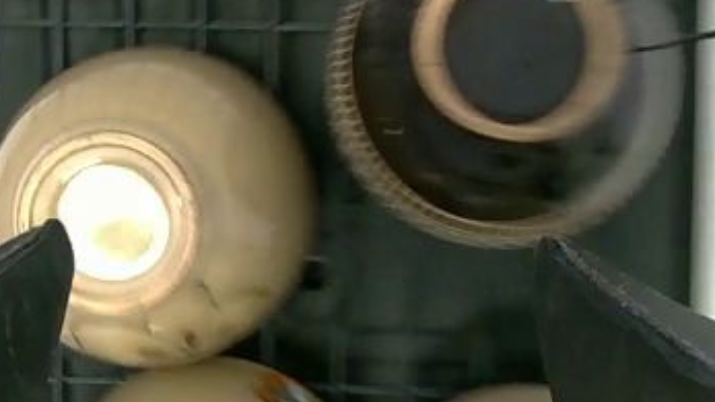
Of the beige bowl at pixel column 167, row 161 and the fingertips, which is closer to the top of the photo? The beige bowl at pixel column 167, row 161.
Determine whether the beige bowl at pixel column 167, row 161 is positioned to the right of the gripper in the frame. No.
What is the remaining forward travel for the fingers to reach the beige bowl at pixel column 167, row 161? Approx. 6.5 centimeters.
